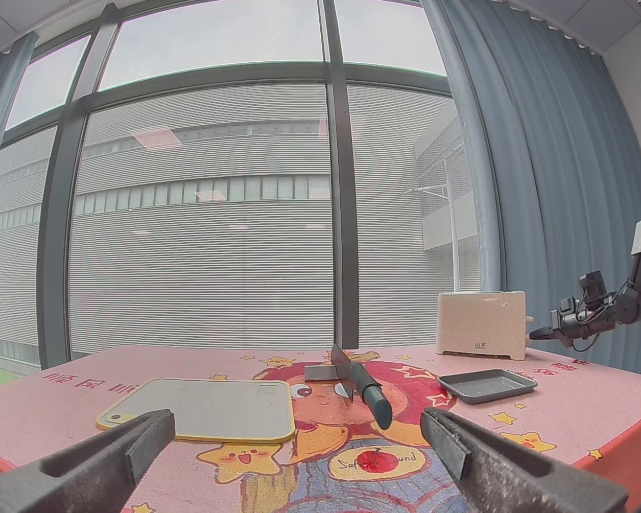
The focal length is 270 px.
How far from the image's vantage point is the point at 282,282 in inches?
44.19

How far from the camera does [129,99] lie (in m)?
1.135

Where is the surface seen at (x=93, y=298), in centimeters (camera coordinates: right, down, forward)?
(-113.3, 18.7, 102.5)

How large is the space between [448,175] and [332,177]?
0.578 meters

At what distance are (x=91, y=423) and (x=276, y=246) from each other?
96.8cm

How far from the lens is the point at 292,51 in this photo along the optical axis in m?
1.284

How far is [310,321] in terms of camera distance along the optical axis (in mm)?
1114

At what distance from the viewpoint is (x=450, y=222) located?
3.920 feet

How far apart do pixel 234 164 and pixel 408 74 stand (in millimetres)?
1038

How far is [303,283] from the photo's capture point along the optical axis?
1130mm

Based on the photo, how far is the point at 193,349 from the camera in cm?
63.9

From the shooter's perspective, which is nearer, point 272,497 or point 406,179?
point 272,497

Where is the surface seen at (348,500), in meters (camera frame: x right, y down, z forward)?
(0.027, 0.187, 0.154)

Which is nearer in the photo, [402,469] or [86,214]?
[402,469]

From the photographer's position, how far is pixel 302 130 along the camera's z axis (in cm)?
121.7

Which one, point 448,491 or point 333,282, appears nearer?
point 448,491

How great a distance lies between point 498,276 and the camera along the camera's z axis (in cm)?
91.4

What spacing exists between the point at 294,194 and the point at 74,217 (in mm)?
1196

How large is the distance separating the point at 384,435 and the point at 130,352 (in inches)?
25.22

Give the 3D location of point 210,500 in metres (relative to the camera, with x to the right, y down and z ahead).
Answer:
(-0.080, 0.187, 0.140)

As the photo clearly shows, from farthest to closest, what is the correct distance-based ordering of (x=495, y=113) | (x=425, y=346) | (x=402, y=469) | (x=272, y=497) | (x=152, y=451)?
(x=495, y=113), (x=425, y=346), (x=402, y=469), (x=272, y=497), (x=152, y=451)

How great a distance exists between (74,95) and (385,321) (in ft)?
6.657

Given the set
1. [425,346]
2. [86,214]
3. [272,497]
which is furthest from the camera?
[86,214]
